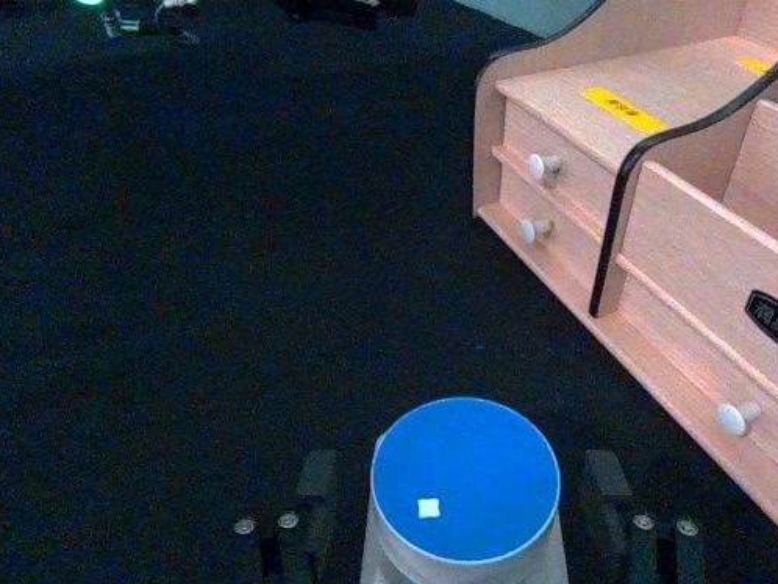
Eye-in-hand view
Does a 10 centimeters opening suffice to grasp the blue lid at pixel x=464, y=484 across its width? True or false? true
